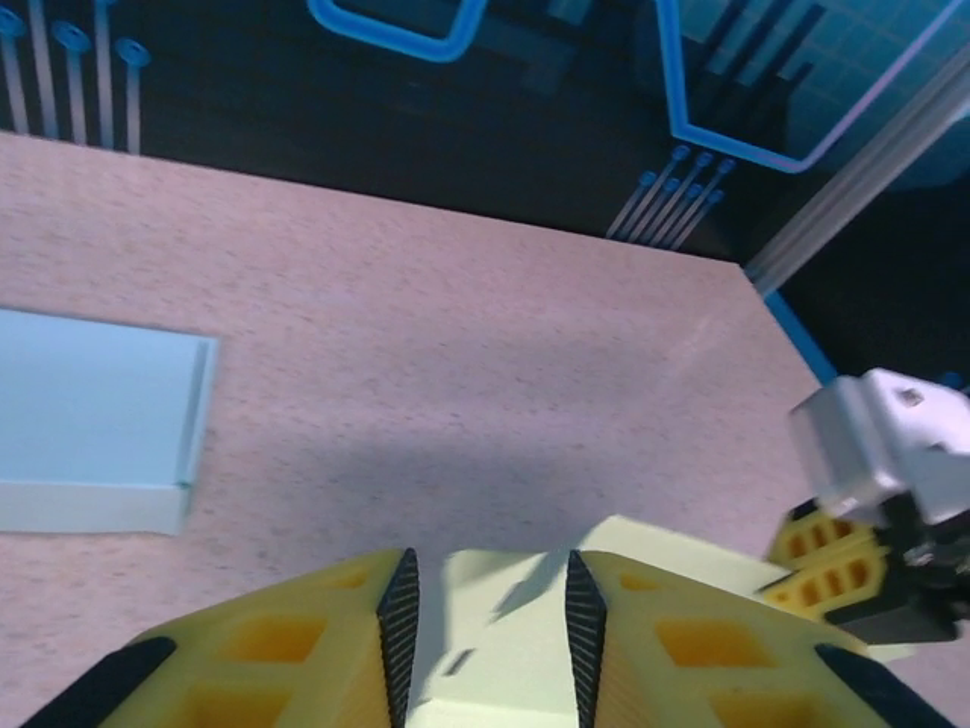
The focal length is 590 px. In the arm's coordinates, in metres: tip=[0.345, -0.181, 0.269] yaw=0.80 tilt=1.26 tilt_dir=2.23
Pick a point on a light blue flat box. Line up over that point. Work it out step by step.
Light blue flat box: pixel (93, 417)
Going straight down, the gripper lands: below the image
Offset right in the image ≈ -0.127 m
Offset up in the image ≈ 0.140 m
Image right, in the arm's axes = (cos(yaw), sin(yaw)) = (cos(0.80), sin(0.80)) = (0.697, 0.717)
Image up, in the arm's axes = (-sin(yaw), cos(yaw)) = (-0.717, 0.697)
Move = offset right × image right + offset up × image up = -0.127 × (0.697, 0.717) + 0.140 × (-0.717, 0.697) = (-0.189, 0.007) m
New position = tip + move = (0.345, -0.181) + (-0.189, 0.007) = (0.156, -0.174) m
Distance to move = √((-0.189)² + 0.007²) = 0.189 m
Already lined up (within 0.02 m)? 0.189 ≥ 0.02, so no
